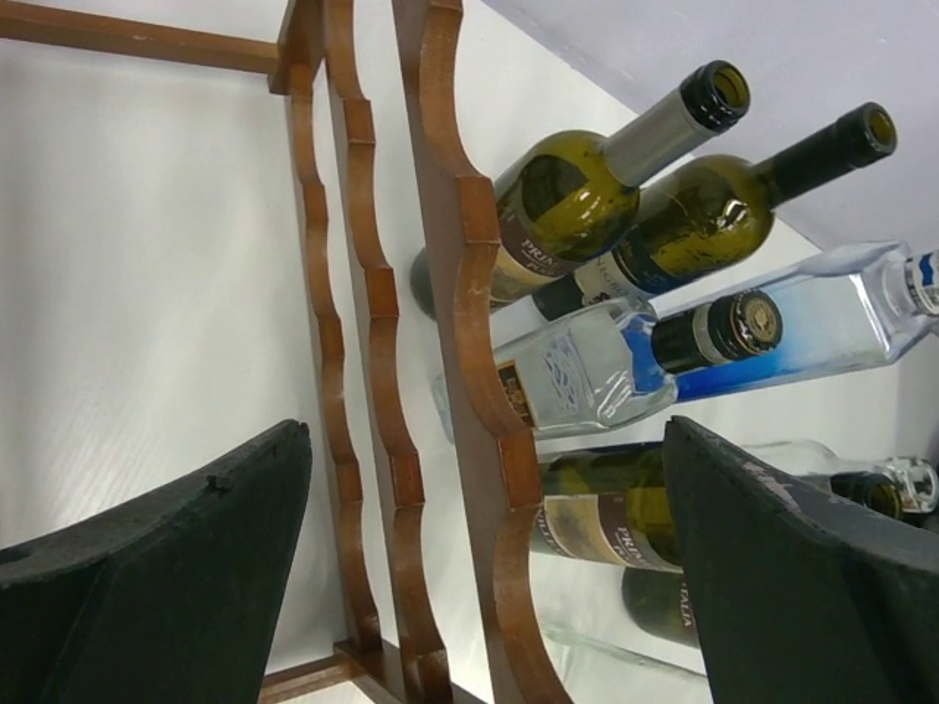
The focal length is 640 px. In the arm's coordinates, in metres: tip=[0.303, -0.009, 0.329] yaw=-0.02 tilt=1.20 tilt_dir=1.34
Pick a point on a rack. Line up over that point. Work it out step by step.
Rack: pixel (398, 673)
Going straight down, the gripper lands at: (270, 493)
Error right in the picture: about 0.054 m
Error up in the picture: about -0.096 m
Picture right, in the arm's axes = (cos(yaw), sin(yaw)) = (cos(-0.02), sin(-0.02)) = (1.000, -0.020)
Picture up, in the arm's axes = (-sin(yaw), cos(yaw)) = (0.020, 1.000)
Move = error right * picture right + error up * picture up = 0.054 * (1.000, -0.020) + (-0.096) * (0.020, 1.000) = (0.052, -0.097) m
Target = tip + move = (0.303, -0.009) + (0.052, -0.097) = (0.355, -0.106) m
Length of the move = sqrt(0.052^2 + (-0.097)^2) = 0.110 m
Lined up to begin with (within 0.02 m)? 0.110 >= 0.02, so no
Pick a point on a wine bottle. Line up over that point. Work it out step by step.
Wine bottle: pixel (700, 228)
Going straight down, the gripper lands at: (270, 493)
Error right in the picture: about 0.214 m
Error up in the picture: about 0.155 m
Picture right, in the arm's axes = (cos(yaw), sin(yaw)) = (cos(-0.02), sin(-0.02)) = (1.000, -0.020)
Picture up, in the arm's axes = (-sin(yaw), cos(yaw)) = (0.020, 1.000)
Move = error right * picture right + error up * picture up = 0.214 * (1.000, -0.020) + 0.155 * (0.020, 1.000) = (0.217, 0.151) m
Target = tip + move = (0.303, -0.009) + (0.217, 0.151) = (0.520, 0.142) m
Length of the move = sqrt(0.217^2 + 0.151^2) = 0.264 m
Lined up to begin with (within 0.02 m)? 0.264 >= 0.02, so no
